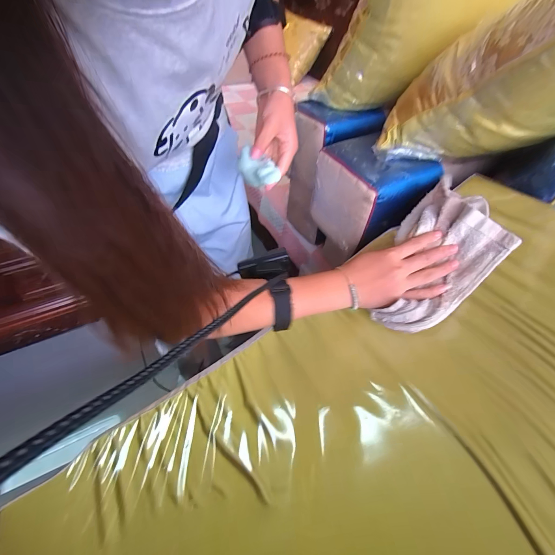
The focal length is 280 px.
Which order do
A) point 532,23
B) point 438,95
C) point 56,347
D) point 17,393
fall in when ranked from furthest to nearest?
point 56,347, point 17,393, point 438,95, point 532,23

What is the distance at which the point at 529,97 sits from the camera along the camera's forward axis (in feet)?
1.00

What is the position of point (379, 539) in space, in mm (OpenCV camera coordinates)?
(105, 270, 287)

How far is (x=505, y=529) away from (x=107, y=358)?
1451 millimetres

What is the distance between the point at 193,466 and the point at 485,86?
60.8 centimetres

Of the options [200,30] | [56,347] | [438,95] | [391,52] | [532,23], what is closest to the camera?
[200,30]

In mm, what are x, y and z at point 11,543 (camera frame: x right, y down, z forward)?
(-360, 360, 377)

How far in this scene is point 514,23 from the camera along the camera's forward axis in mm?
287

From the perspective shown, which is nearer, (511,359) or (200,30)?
(200,30)

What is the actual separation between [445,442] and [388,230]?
29.5 centimetres

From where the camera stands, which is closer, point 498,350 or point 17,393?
point 498,350

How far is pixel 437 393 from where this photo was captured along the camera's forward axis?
1.015ft

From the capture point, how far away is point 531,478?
9.69 inches

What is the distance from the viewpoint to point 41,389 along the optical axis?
1069 mm

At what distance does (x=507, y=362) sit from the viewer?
293mm

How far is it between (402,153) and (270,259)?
0.30 meters

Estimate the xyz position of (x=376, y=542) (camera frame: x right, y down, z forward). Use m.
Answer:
(0.102, 0.273, 0.286)

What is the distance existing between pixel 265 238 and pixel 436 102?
0.65 m

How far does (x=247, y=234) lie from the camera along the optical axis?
657mm

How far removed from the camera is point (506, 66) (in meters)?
0.30

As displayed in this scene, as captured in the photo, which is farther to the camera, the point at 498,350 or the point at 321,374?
the point at 321,374

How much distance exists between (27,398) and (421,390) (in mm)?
1347

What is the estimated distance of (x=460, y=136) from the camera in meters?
0.39
